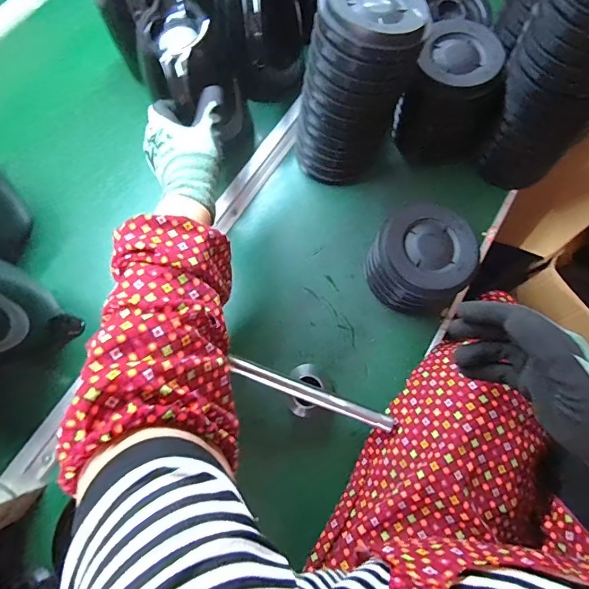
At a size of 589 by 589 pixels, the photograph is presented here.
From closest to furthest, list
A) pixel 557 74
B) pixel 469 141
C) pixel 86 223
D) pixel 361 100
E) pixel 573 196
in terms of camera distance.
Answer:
pixel 557 74 < pixel 361 100 < pixel 469 141 < pixel 86 223 < pixel 573 196

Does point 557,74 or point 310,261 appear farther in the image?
point 310,261

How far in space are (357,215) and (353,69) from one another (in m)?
0.211

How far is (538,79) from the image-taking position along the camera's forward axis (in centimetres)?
40.3

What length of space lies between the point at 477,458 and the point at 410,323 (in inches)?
7.02

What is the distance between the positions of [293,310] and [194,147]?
0.842ft

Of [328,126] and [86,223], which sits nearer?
[328,126]

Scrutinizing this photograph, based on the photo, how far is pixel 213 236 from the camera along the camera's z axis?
1.210ft

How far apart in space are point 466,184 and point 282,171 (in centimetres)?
29.0

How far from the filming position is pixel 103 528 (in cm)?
24.1

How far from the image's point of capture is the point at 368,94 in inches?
18.43

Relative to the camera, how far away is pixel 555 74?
0.383m

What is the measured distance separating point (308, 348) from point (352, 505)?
0.599ft

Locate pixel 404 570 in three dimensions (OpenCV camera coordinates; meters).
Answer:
(0.069, 0.166, 0.268)

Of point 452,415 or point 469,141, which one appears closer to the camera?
point 452,415

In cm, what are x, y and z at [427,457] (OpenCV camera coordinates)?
(13.7, 16.1, 42.4)

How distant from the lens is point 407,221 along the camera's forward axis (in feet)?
1.544

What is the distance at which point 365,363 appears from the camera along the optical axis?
1.778 feet

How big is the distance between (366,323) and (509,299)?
7.48 inches

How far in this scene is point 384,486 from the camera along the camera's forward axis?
0.454 m

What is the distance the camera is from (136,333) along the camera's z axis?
12.17 inches

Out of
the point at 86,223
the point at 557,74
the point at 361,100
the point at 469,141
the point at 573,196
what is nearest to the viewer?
the point at 557,74

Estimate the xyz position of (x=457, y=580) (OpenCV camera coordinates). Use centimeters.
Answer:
(10.0, 17.1, 26.5)
